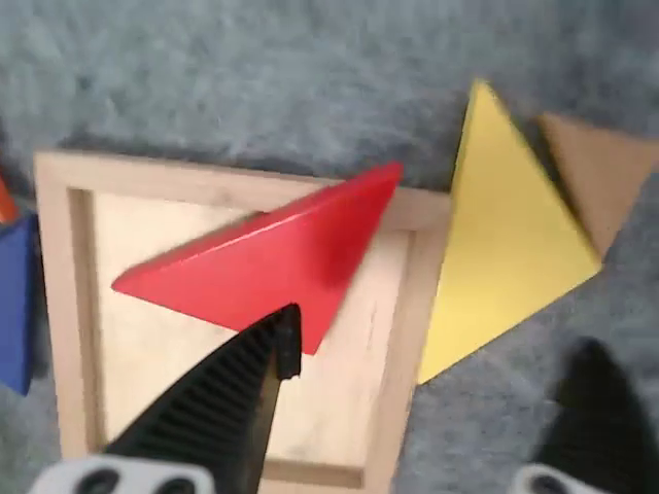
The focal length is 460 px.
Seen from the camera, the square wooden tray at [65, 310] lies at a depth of 0.152m.
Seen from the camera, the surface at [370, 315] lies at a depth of 0.158m.
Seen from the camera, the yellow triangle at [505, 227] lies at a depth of 0.144m.
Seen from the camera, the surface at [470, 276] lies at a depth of 0.150m.
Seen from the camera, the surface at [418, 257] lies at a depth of 0.147m.
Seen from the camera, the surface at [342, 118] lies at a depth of 0.139m.
